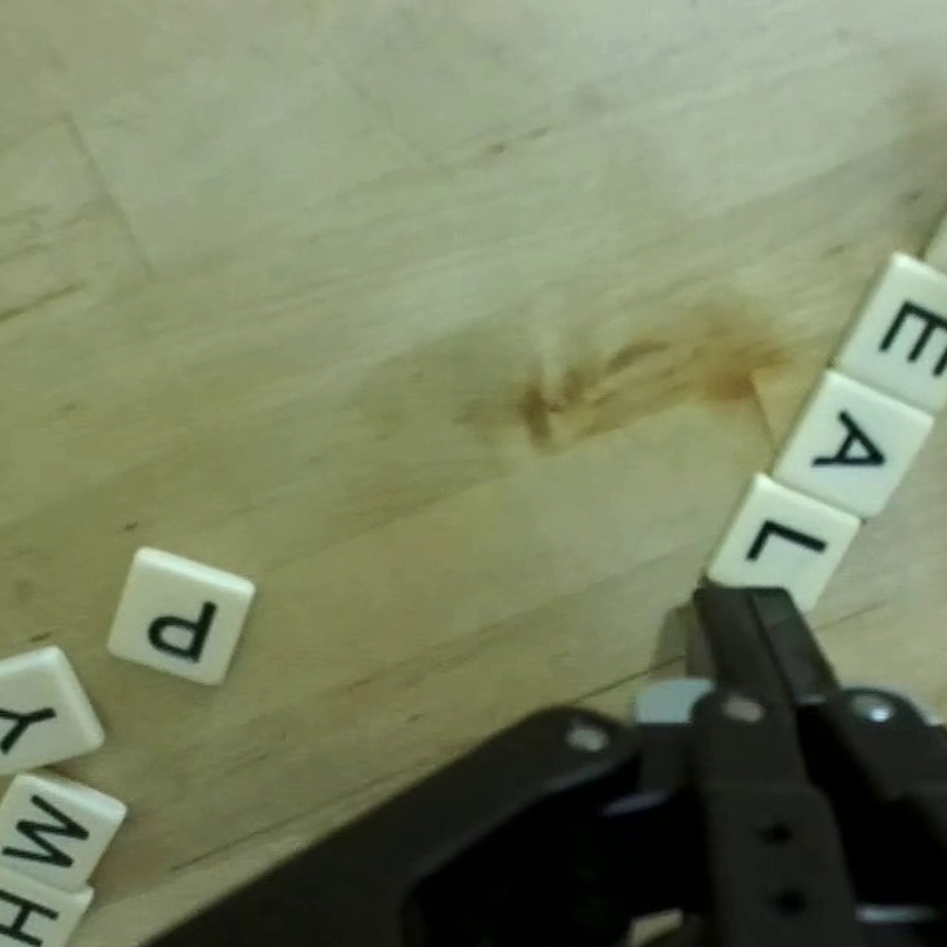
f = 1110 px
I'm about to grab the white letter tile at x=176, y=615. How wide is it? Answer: 0.7 inches
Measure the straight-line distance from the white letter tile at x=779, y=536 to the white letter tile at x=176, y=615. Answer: 3.8 inches
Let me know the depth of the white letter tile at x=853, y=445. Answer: 6.7 inches
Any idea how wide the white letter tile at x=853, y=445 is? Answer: 0.7 inches
